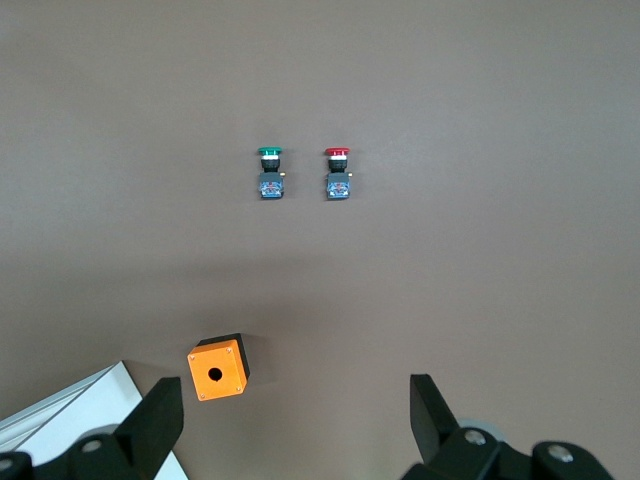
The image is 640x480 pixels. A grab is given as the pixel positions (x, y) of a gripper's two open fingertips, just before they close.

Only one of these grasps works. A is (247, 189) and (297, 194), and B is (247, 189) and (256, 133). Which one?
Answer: A

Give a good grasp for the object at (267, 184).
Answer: [[255, 172], [291, 173]]

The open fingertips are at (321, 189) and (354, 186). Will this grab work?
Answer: Yes

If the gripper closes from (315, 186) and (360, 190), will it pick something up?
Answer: Yes

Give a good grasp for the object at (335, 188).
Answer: [[321, 186], [354, 186]]

